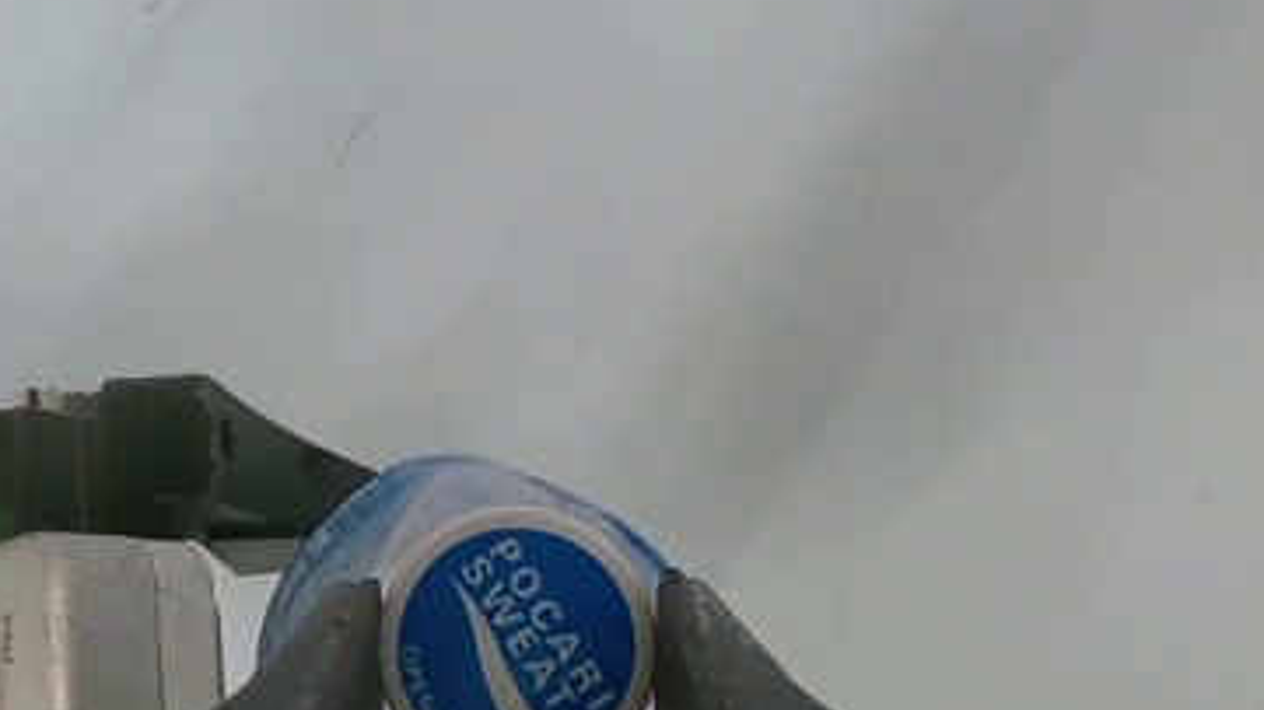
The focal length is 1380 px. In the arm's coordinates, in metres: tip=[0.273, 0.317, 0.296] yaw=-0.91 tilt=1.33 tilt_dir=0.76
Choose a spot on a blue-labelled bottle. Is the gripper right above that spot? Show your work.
Blue-labelled bottle: pixel (523, 589)
Going straight down, the gripper lands at: (522, 609)
Error right in the picture ≈ 0.005 m
Error up in the picture ≈ -0.002 m
Picture right, in the arm's axes = (cos(yaw), sin(yaw)) = (cos(-0.91), sin(-0.91)) = (0.614, -0.790)
Picture up, in the arm's axes = (-sin(yaw), cos(yaw)) = (0.790, 0.614)
Move = error right · picture right + error up · picture up = 0.005 · (0.614, -0.790) + (-0.002) · (0.790, 0.614) = (0.001, -0.005) m
New position = tip + move = (0.273, 0.317) + (0.001, -0.005) = (0.274, 0.312) m
Distance to move = √(0.001² + (-0.005)²) = 0.005 m
Lined up (within 0.02 m)? 0.005 < 0.02, so yes
